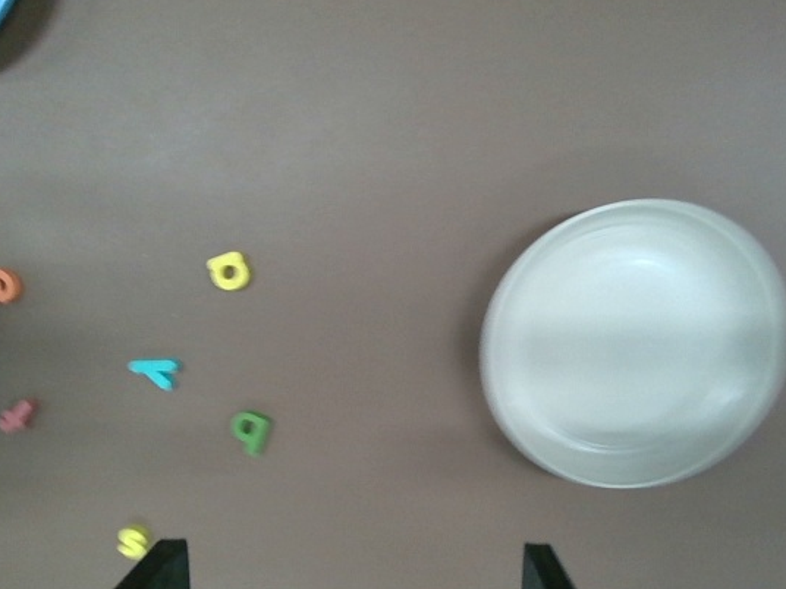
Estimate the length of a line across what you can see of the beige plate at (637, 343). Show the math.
Actual size ~ 19.9 cm
Opposite edges: (637, 199), (637, 487)
Size in pixels = 487 - 199 = 288 px
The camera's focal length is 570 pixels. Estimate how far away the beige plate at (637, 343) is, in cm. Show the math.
Distance from the camera = focal length * actual size / size in pixels = 570 * 19.9 / 288 = 39.4 cm
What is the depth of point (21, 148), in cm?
40.0
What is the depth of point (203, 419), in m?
0.44
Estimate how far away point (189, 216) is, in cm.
40.2
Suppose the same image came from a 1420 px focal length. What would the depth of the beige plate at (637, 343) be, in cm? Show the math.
Distance from the camera = focal length * actual size / size in pixels = 1420 * 19.9 / 288 = 98.1 cm
